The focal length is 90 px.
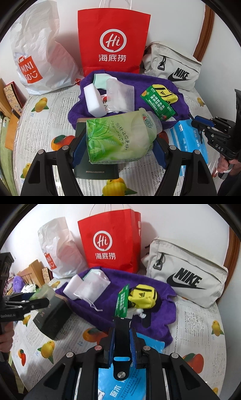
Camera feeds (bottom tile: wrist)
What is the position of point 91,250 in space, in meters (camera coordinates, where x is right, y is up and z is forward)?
(-0.131, 0.237, 0.321)

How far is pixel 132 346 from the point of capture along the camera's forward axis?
88 mm

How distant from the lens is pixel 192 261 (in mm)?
206

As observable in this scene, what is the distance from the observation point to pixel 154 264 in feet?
0.926

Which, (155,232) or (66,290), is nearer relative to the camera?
(66,290)

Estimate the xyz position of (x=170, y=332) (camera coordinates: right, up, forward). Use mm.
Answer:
(118, -65, 203)

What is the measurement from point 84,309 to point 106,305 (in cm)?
7.1

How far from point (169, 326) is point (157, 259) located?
22.3 centimetres

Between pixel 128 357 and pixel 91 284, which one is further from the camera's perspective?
pixel 91 284

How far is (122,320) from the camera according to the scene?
0.134 meters

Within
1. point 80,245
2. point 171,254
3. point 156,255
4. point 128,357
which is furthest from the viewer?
point 80,245

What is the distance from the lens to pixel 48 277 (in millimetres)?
635

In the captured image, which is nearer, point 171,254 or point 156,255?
point 171,254

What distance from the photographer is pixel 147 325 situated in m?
0.215

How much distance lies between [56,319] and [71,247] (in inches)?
13.27

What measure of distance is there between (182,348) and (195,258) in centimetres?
27.3

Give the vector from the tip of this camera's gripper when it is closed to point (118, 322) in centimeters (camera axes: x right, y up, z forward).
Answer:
(-0.6, 1.4, 0.3)

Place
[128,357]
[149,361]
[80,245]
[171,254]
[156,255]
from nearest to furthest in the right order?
[149,361] < [128,357] < [171,254] < [156,255] < [80,245]

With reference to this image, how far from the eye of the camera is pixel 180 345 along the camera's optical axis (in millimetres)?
180

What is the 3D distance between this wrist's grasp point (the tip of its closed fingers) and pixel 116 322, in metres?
0.017

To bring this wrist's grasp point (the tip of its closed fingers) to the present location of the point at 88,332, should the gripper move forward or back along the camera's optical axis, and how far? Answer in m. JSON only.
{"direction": "forward", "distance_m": 0.093}

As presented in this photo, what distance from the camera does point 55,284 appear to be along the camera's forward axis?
0.388 meters

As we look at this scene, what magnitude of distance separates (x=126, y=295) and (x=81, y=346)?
6.82 inches

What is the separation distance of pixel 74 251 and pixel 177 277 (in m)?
0.442

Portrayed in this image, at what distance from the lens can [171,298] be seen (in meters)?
0.274

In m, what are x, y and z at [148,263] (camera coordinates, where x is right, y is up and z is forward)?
(0.099, 0.162, 0.311)

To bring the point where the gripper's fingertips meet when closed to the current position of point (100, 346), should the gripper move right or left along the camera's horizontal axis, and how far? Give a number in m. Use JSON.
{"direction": "left", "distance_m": 0.021}
